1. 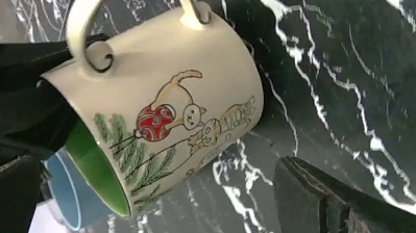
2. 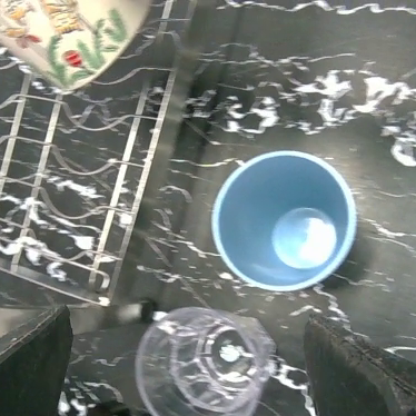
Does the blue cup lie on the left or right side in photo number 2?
right

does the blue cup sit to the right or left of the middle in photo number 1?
left

